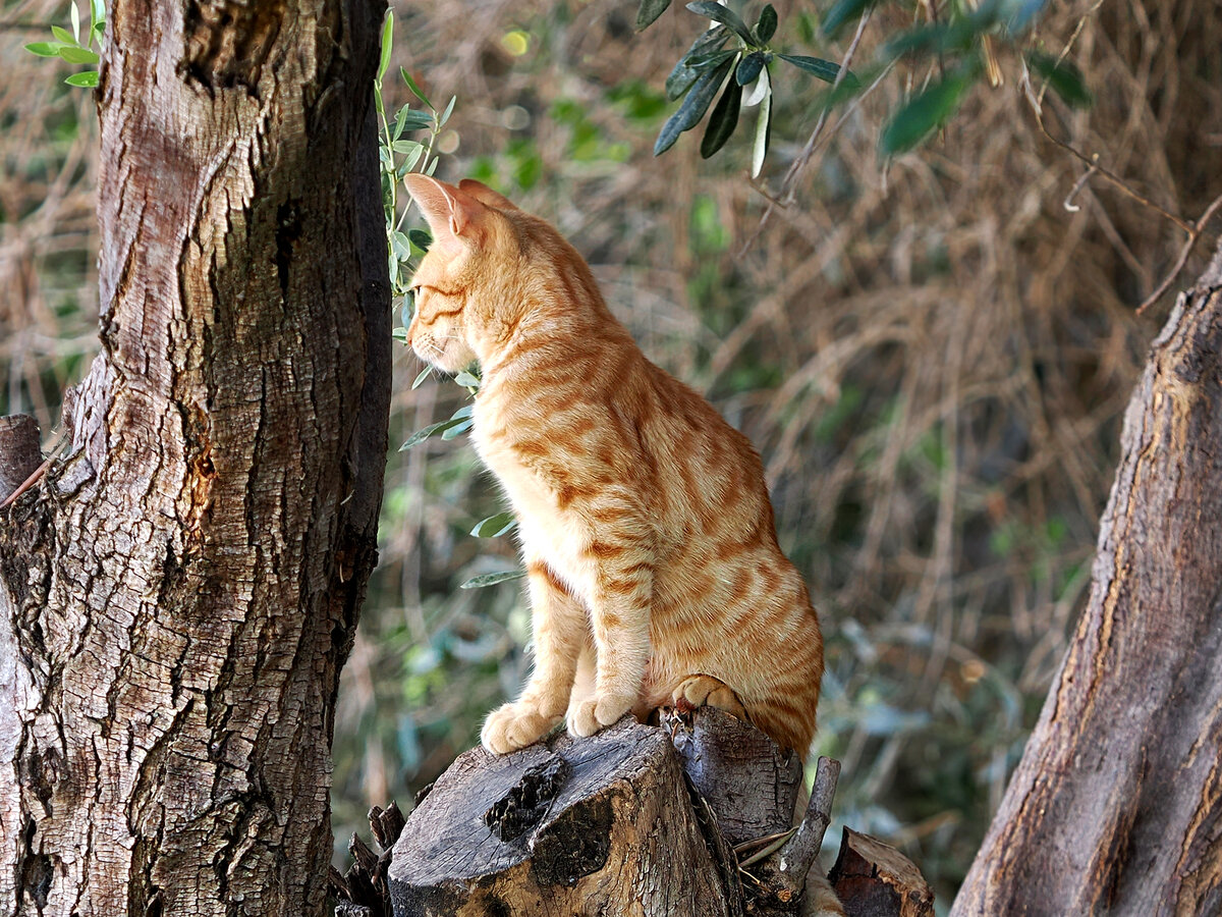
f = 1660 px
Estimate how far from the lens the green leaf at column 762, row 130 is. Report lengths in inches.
34.4 in, roughly.
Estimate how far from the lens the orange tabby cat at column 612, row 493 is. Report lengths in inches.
34.7 in, roughly.
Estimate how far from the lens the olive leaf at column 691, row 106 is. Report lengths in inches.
34.5 in, roughly.
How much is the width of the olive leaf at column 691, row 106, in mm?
About 13 mm across.
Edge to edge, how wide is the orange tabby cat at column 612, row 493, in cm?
13.2 cm or so.
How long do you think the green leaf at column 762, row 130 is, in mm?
Somewhere around 56 mm.
